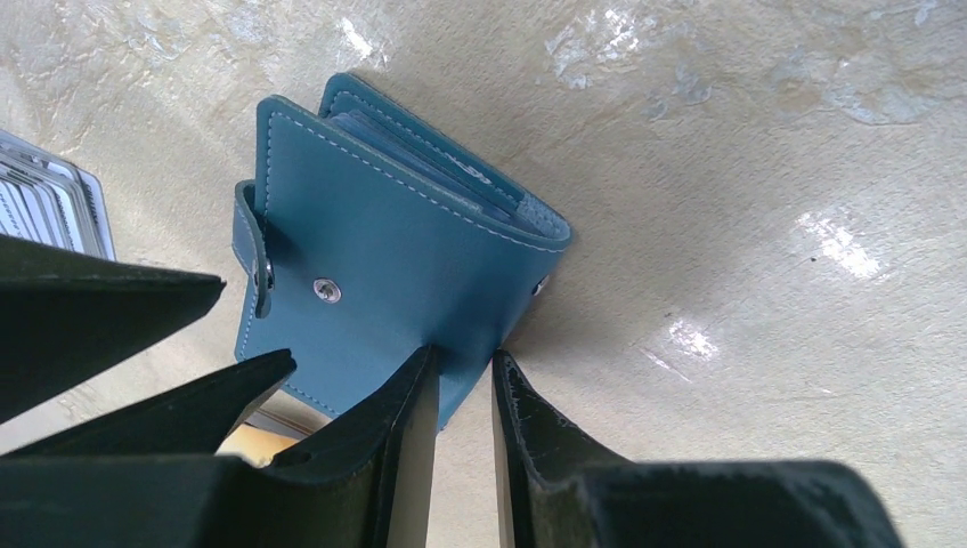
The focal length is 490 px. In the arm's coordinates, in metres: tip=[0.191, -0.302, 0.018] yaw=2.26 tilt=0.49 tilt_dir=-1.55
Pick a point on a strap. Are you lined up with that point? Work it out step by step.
Strap: pixel (246, 227)
Where the gripper would land: (464, 358)
Offset right in the picture ≈ -0.056 m
Offset up in the picture ≈ 0.040 m
Picture right, in the arm's axes = (cos(yaw), sin(yaw)) = (cos(2.26), sin(2.26)) = (-0.636, 0.772)
Picture up, in the arm's axes = (-sin(yaw), cos(yaw)) = (-0.772, -0.636)
Move = offset right · picture right + offset up · picture up = -0.056 · (-0.636, 0.772) + 0.040 · (-0.772, -0.636) = (0.005, -0.069) m
Goal = tip + move = (0.191, -0.302) + (0.005, -0.069) = (0.196, -0.371) m
Length of the move = √(0.005² + (-0.069)²) = 0.069 m
Lined up (within 0.02 m)? 0.069 ≥ 0.02, so no
